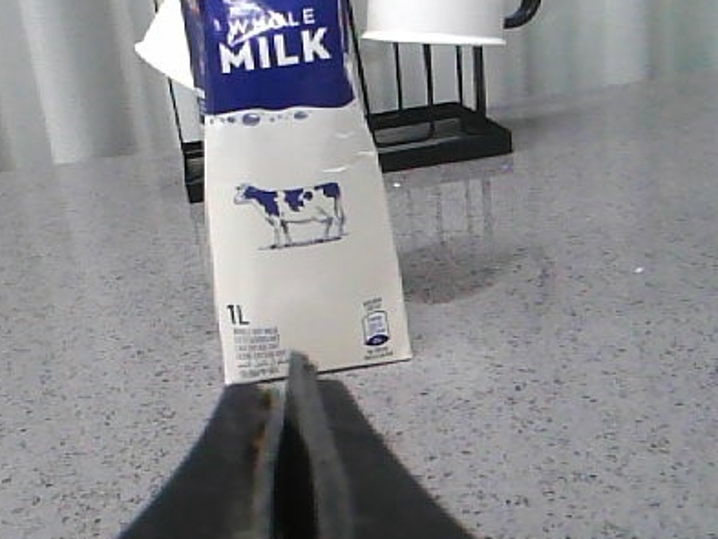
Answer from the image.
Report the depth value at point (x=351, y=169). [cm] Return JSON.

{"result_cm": 31.8}

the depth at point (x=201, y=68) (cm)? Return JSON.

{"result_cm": 30.5}

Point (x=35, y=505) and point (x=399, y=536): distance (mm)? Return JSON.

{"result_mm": 248}

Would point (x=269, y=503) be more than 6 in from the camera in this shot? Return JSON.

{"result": false}

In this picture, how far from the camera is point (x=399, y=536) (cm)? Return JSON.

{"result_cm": 7.5}

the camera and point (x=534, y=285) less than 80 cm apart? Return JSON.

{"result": true}

